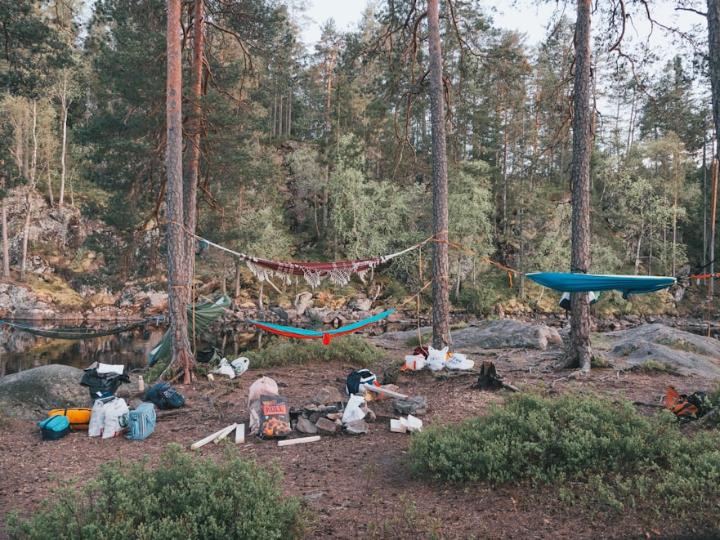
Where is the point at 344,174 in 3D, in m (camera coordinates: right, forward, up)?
(-0.60, 18.25, 3.78)

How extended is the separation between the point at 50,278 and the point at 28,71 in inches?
509

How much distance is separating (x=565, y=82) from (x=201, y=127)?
594 cm

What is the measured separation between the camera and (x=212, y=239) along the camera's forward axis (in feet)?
45.0

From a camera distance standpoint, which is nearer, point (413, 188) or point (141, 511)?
point (141, 511)

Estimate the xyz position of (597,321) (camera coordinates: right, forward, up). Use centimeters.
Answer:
(853, 1634, -184)

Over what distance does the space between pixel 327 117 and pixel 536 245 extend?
1063cm

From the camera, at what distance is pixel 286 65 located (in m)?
8.35

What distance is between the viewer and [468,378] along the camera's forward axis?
5640 mm

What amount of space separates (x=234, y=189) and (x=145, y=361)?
14.4 feet

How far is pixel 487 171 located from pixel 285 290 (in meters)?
9.16

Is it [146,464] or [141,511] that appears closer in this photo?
[141,511]

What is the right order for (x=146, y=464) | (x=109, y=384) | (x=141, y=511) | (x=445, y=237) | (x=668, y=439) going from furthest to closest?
1. (x=445, y=237)
2. (x=109, y=384)
3. (x=146, y=464)
4. (x=668, y=439)
5. (x=141, y=511)

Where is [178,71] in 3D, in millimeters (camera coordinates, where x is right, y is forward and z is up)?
(-2351, 6063, 2582)

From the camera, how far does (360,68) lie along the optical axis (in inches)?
321

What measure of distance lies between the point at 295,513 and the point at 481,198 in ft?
53.9

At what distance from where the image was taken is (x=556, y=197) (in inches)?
838

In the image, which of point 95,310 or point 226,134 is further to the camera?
point 95,310

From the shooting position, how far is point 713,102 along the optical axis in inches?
149

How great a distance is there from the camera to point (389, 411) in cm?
474

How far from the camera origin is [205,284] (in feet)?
60.9

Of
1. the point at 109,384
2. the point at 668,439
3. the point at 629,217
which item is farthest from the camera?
the point at 629,217

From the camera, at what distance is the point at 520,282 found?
1888 cm
